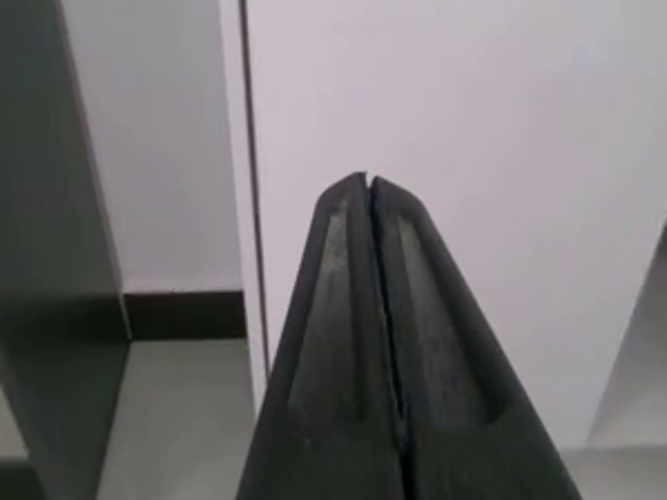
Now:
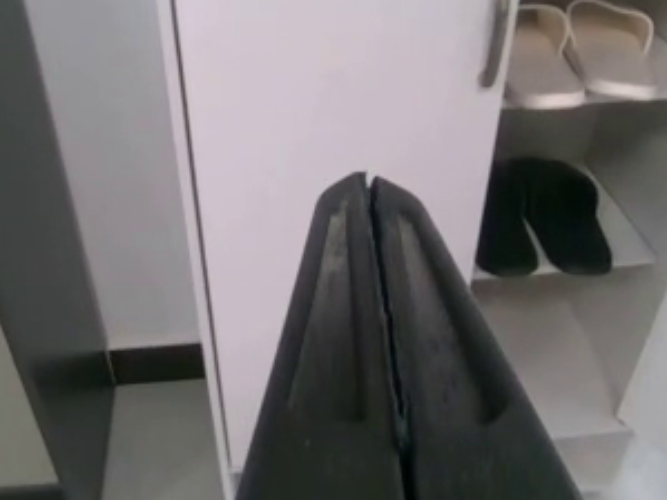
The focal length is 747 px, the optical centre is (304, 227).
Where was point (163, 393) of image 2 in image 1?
[193, 354]
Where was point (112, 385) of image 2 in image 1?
[127, 340]
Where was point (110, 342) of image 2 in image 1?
[126, 284]
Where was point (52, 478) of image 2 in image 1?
[20, 452]
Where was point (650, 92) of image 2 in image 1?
out of view
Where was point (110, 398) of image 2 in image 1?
[122, 357]
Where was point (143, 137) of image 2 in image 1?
out of view
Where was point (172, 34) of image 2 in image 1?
out of view
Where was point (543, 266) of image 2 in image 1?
out of view
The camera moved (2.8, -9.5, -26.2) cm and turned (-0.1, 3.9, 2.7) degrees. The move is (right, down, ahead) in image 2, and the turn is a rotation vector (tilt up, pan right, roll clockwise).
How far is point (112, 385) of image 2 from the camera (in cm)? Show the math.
In image 1: (127, 340)
Lens distortion: small
With the camera's turn undone = (127, 340) rotated by (0.1, -3.9, -2.7) degrees = (78, 350)
Shift in y = 350 − 385 = -35 px
Pixels from centre = 350 − 227 = 123 px
Depth = (focal length × move down − pixels from centre × move ahead) ÷ shift = (747 × (-9.5) − 123 × (-26.2)) ÷ (-35) = (-7096.5 − (-3222.6)) ÷ (-35) = -3873.9 ÷ (-35) = 110.7 cm
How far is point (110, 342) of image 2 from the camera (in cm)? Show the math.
In image 1: (126, 284)
Lens distortion: small
With the camera's turn undone = (126, 284) rotated by (0.1, -3.9, -2.7) degrees = (74, 293)
Shift in y = 293 − 342 = -49 px
Pixels from centre = 293 − 227 = 66 px
Depth = (focal length × move down − pixels from centre × move ahead) ÷ shift = (747 × (-9.5) − 66 × (-26.2)) ÷ (-49) = (-7096.5 − (-1729.2)) ÷ (-49) = -5367.3 ÷ (-49) = 109.5 cm
